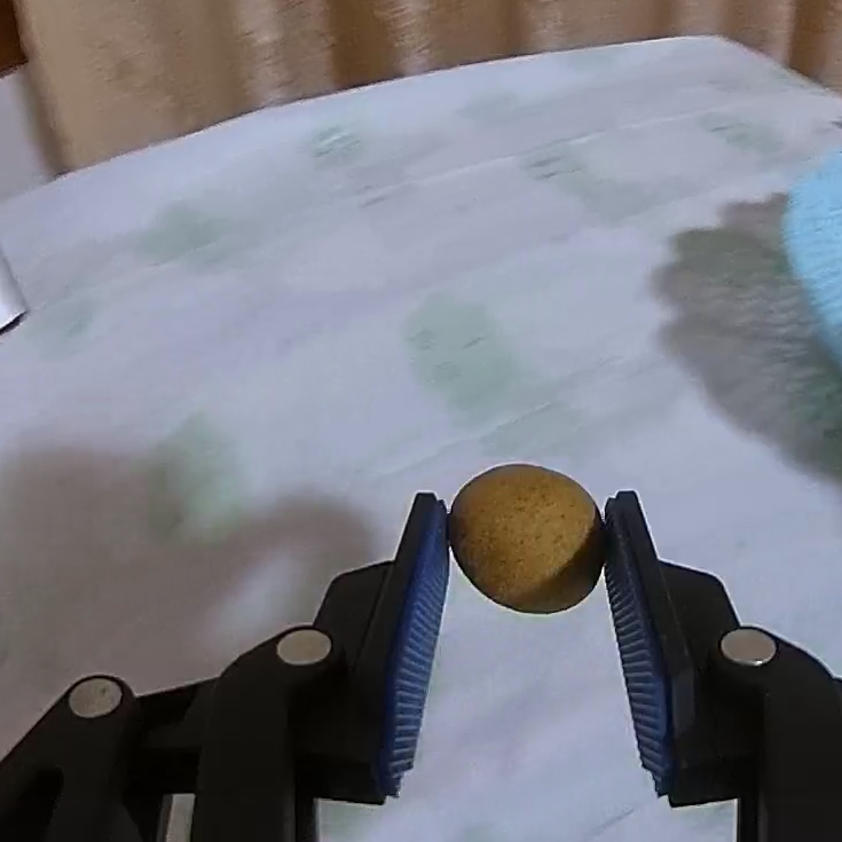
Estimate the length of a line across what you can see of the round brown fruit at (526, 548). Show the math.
Physical size ≈ 2.6 cm
Endpoints: (526, 464), (526, 614)
Size in the image = 614 - 464 = 150 px
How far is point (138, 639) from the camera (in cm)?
19.2
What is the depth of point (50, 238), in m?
0.361
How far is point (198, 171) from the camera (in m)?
0.402
